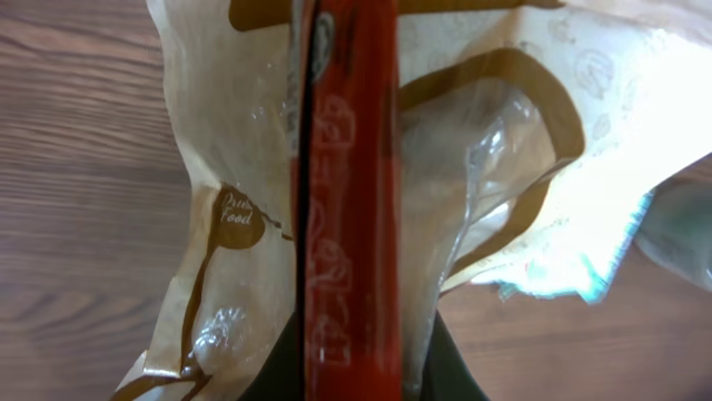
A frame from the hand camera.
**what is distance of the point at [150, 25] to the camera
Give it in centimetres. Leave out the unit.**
19.4

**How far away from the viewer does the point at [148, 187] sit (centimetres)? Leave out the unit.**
22.3

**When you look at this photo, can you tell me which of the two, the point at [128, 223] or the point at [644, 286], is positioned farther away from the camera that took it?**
point at [644, 286]

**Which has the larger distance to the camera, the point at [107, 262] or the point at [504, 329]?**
point at [504, 329]

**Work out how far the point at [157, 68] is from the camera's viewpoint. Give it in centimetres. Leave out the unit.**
20.1

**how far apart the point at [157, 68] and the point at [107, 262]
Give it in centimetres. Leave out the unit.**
13.1

